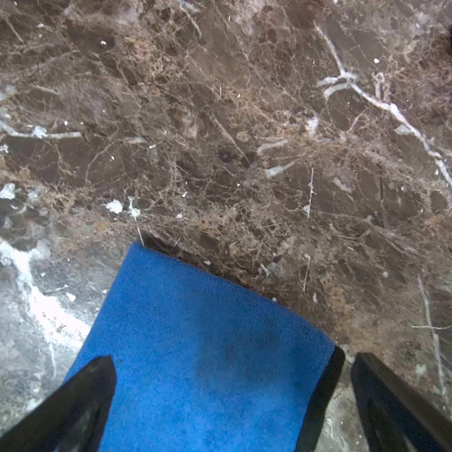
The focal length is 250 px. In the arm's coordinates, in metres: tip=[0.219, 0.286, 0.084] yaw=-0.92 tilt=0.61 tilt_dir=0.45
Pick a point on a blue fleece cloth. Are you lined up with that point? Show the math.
Blue fleece cloth: at (220, 360)
Spot straight below the gripper: (221, 328)
Error right in the picture: about -0.001 m
Error up in the picture: about -0.017 m
Picture right, in the arm's axes = (cos(yaw), sin(yaw)) = (cos(-0.92), sin(-0.92)) = (0.606, -0.796)
Picture up, in the arm's axes = (-sin(yaw), cos(yaw)) = (0.796, 0.606)
Move = error right * picture right + error up * picture up = -0.001 * (0.606, -0.796) + (-0.017) * (0.796, 0.606) = (-0.014, -0.010) m
Goal = tip + move = (0.219, 0.286) + (-0.014, -0.010) = (0.205, 0.276) m
Length of the move = sqrt((-0.014)^2 + (-0.010)^2) = 0.017 m
Lined up (within 0.02 m)? 0.017 < 0.02, so yes
